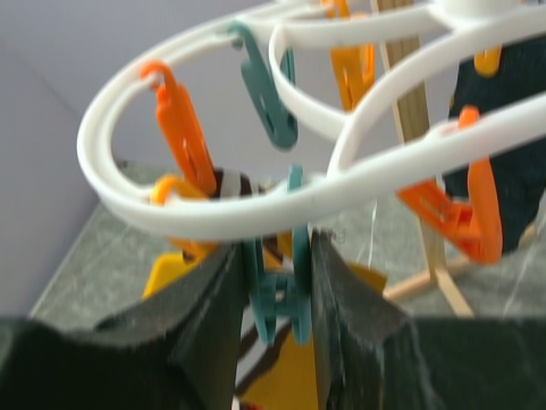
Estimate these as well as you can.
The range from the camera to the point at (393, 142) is 61 centimetres.
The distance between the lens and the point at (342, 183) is 12 centimetres.
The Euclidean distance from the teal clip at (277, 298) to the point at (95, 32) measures 64 centimetres.
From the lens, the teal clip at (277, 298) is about 15 centimetres away.
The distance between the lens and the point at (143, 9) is 58 centimetres.
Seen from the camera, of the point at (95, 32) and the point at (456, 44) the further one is the point at (95, 32).
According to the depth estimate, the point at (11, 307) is 82 centimetres from the camera.
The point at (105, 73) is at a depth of 73 centimetres.
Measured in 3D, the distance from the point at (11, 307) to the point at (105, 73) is 45 centimetres.
